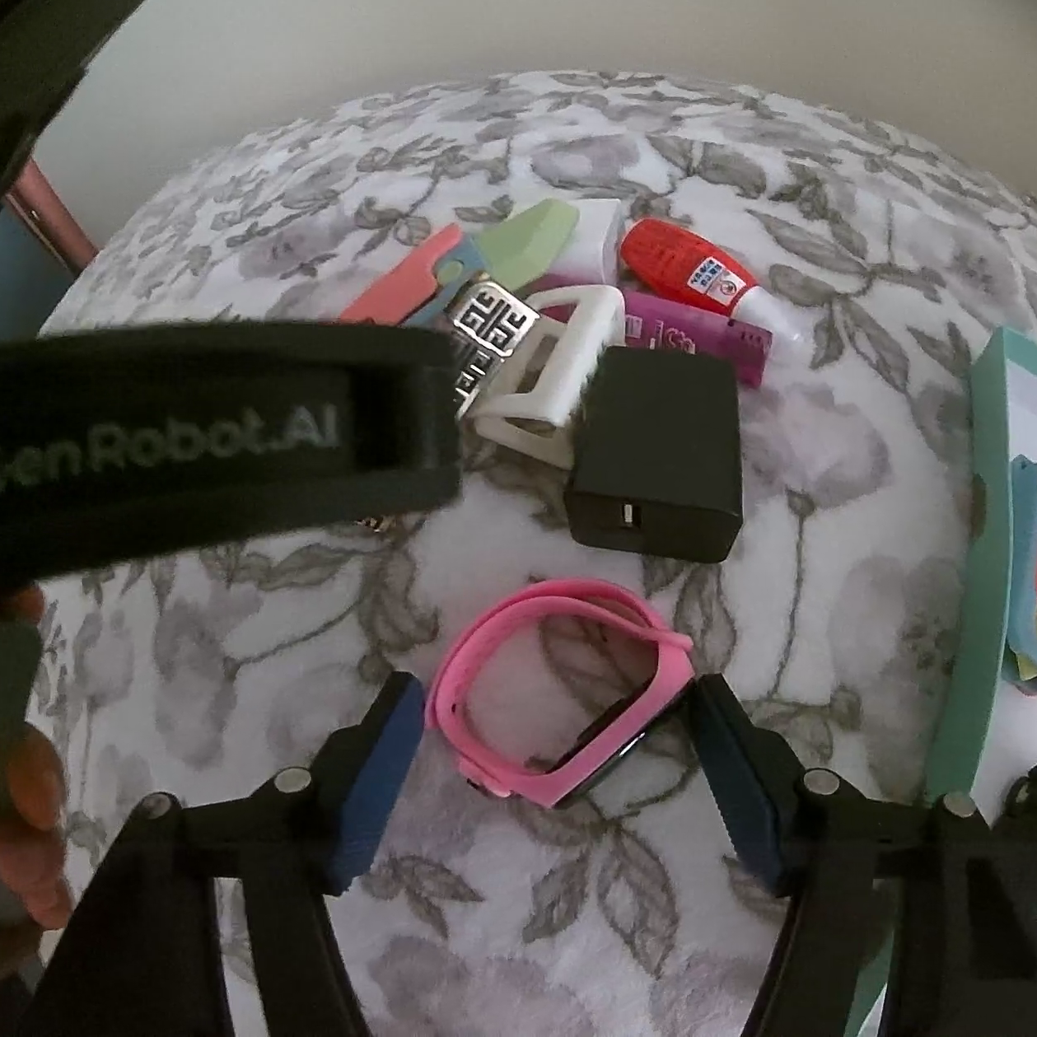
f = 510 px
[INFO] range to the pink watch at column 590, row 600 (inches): 5.0
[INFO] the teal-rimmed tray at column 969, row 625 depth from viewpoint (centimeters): 10.5
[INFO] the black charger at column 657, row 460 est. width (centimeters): 4.1
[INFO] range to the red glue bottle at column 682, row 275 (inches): 6.1
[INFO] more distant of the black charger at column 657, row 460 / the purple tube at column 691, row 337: purple tube
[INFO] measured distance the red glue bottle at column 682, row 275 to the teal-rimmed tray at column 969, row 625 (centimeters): 14.5
